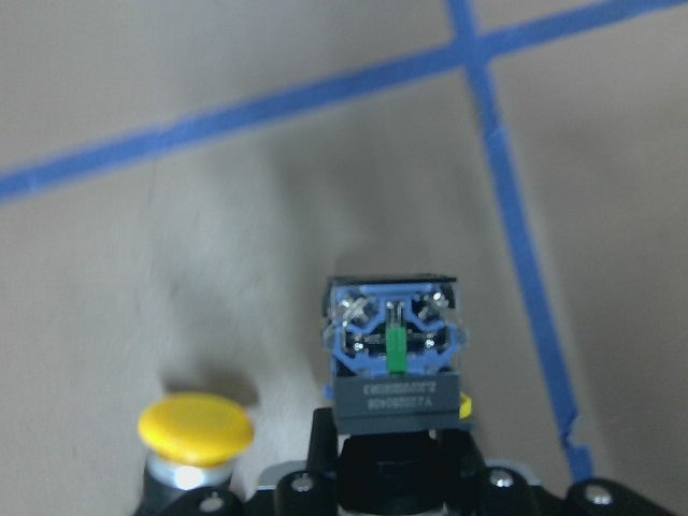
Ranking point (376, 432) and point (213, 457) by depth, the farther comes out as point (213, 457).
Point (417, 401) sits 13.8 cm from the camera.
The range from the camera to point (538, 464) is 21.5 cm.
Relative to the camera, point (94, 46) sits at a depth of 20.6 cm.
Point (655, 249) is at a depth of 21.5 cm.
The range from the camera to point (318, 126) is 20.9 cm.
